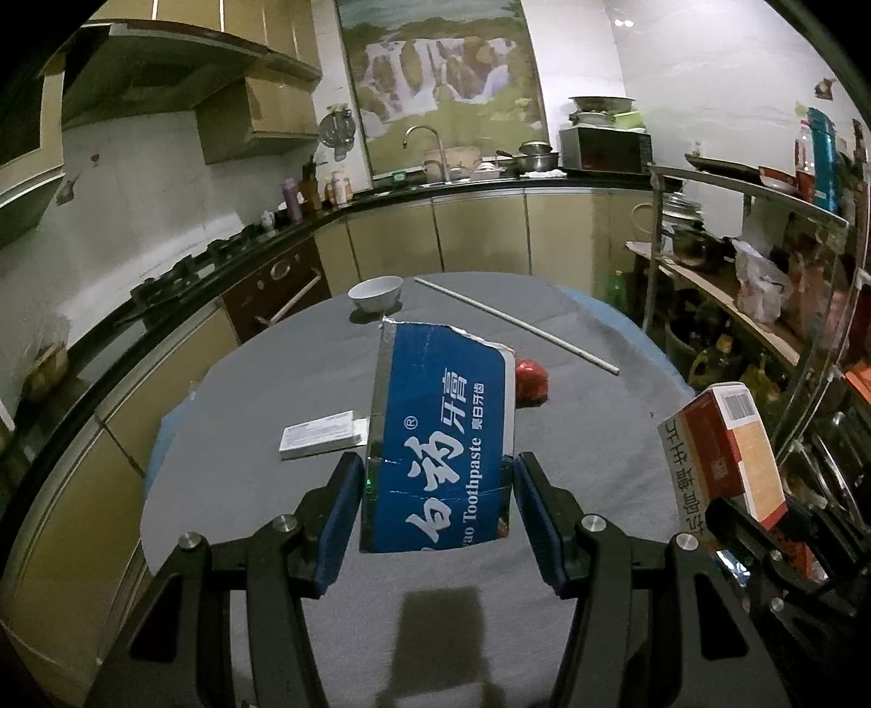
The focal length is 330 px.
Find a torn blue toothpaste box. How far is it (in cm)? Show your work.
Position in the image: (440, 451)
Edge pixels: (369, 435), (513, 443)
Size in pixels = sqrt((513 - 369)^2 + (443 - 435)^2) = 144 px
Actual size ≈ 5.2 cm
Depth = focal length * actual size / size in pixels = 330 * 5.2 / 144 = 11.9 cm
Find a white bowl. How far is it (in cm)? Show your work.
Position in the image: (373, 295)
Edge pixels: (352, 300), (400, 290)
Size in pixels = sqrt((400 - 352)^2 + (300 - 290)^2) = 49 px
Actual size ≈ 9.6 cm
Depth = focal length * actual size / size in pixels = 330 * 9.6 / 49 = 64.7 cm
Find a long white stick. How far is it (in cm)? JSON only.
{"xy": [524, 325], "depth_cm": 54.4}
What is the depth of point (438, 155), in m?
1.672
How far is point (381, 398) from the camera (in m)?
0.116
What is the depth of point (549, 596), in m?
0.211
